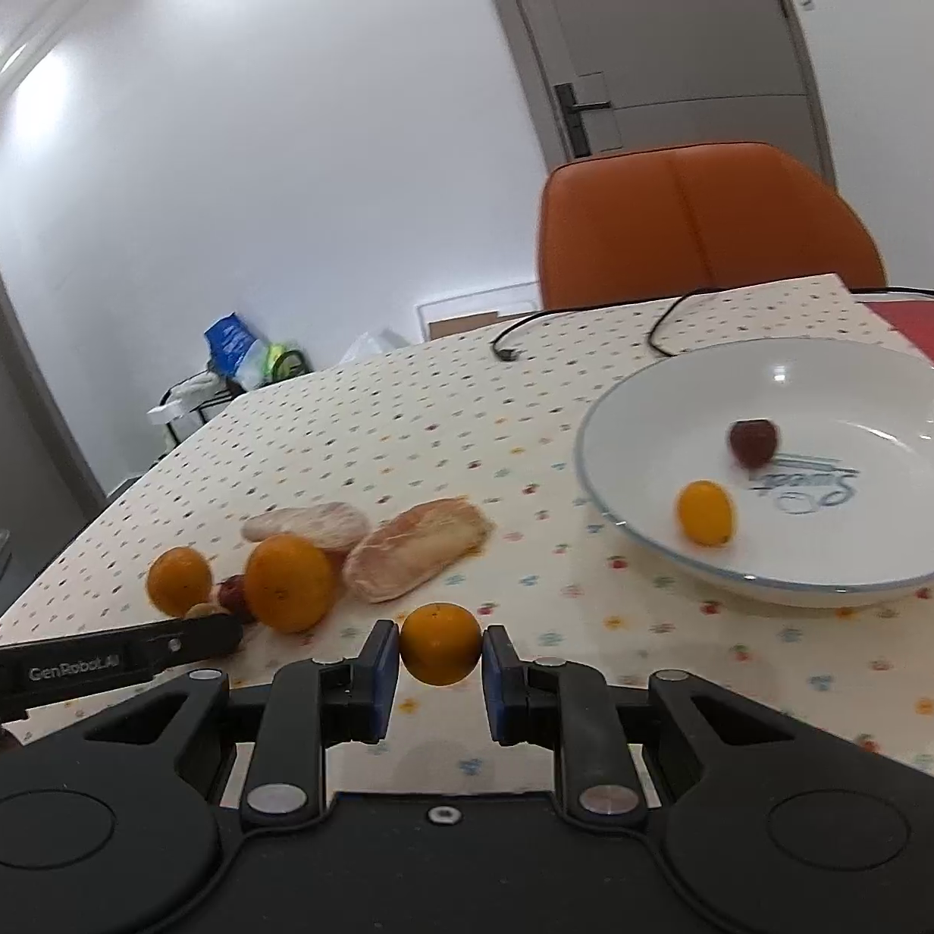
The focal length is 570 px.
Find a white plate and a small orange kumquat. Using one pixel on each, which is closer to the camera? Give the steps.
White plate: at (884, 546), depth ≈ 17.4 cm
Small orange kumquat: at (440, 643), depth ≈ 12.7 cm
Depths: 12.7 < 17.4
Answer: small orange kumquat
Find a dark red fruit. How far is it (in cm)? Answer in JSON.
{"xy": [753, 443], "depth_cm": 23.6}
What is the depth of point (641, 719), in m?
0.084
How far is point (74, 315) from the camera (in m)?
2.122
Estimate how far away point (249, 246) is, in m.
1.797
